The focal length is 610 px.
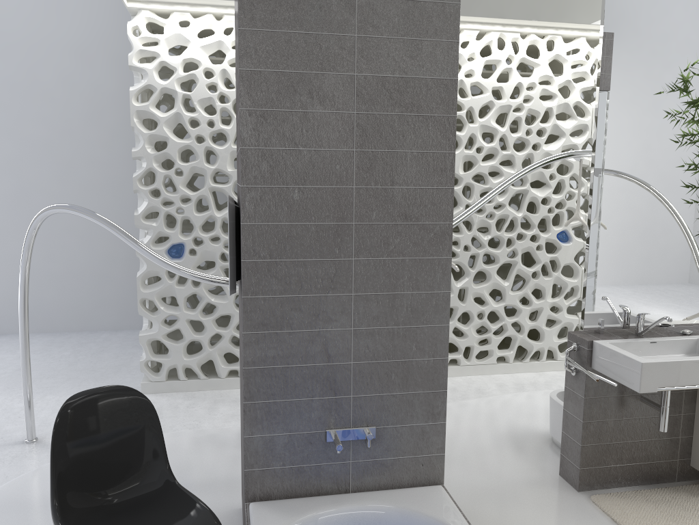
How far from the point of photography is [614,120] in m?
3.17

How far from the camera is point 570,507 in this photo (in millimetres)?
3146

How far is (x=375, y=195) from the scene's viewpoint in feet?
7.36

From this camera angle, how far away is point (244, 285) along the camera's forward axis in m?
2.19

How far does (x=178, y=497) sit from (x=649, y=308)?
2.63m

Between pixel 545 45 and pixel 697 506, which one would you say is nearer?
pixel 697 506

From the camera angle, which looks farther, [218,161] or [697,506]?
[218,161]

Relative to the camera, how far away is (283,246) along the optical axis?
2201mm

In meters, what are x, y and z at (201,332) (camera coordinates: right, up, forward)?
(-1.27, -0.60, 5.19)

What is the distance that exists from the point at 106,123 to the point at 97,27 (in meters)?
1.04

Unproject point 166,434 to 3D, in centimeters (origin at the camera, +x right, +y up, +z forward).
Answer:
(-120, -113, 398)

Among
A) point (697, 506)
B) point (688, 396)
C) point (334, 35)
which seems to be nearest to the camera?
point (334, 35)

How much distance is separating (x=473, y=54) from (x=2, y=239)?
5456mm

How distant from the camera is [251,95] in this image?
82.9 inches

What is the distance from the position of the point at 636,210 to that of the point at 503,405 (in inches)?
75.0

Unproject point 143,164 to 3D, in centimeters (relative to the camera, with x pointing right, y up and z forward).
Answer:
(-167, 79, 491)

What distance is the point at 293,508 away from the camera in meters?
2.24

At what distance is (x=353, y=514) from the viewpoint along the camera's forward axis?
2.26m

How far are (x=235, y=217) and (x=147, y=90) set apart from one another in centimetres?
326

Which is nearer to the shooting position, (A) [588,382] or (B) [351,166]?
(B) [351,166]

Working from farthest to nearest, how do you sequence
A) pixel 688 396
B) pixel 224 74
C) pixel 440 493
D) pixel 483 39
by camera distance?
pixel 483 39, pixel 224 74, pixel 688 396, pixel 440 493

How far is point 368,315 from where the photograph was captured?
2.30 meters

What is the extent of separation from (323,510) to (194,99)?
11.9 ft
